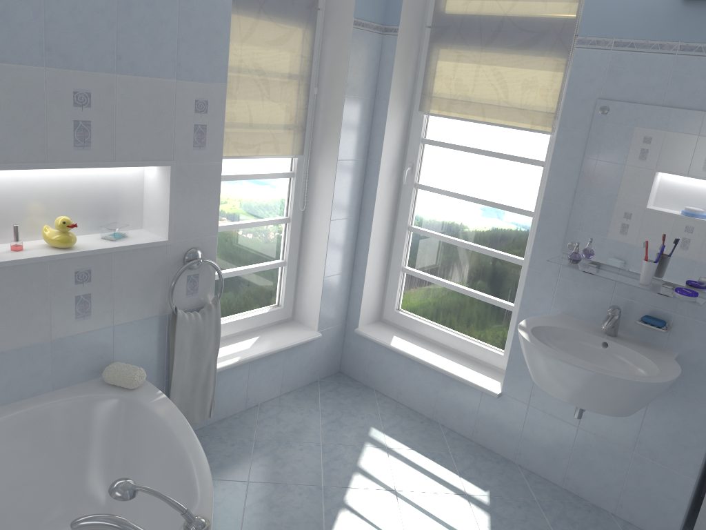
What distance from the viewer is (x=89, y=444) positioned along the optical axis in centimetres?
239

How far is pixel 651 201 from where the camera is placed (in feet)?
8.26

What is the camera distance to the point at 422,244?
355 cm

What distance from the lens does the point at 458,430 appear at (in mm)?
3316

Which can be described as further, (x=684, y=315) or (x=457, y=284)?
(x=457, y=284)

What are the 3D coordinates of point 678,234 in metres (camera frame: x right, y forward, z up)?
(1.31, 2.47, 0.12)

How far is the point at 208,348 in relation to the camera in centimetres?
285

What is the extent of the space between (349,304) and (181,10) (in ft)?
6.34

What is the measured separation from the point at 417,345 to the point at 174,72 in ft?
6.53

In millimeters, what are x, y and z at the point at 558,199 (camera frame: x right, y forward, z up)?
(933, 2773, 299)

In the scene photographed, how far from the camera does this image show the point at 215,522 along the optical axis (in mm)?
2452

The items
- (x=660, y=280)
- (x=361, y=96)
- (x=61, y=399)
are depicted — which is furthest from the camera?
(x=361, y=96)

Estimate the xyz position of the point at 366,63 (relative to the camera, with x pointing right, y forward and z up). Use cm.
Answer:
(7, 323, 107)

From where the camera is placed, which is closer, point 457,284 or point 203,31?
point 203,31

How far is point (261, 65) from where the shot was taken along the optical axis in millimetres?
2932

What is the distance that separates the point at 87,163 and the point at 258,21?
1.11 metres

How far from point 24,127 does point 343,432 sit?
2.05 m

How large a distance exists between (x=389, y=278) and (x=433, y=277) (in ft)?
1.01

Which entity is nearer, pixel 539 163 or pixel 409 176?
pixel 539 163

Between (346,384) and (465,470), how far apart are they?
96cm

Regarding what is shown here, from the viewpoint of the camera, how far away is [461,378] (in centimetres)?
322

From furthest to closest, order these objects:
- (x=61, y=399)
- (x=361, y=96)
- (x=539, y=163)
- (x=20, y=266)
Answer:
(x=361, y=96), (x=539, y=163), (x=61, y=399), (x=20, y=266)

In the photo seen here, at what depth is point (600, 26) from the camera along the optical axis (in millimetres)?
2556
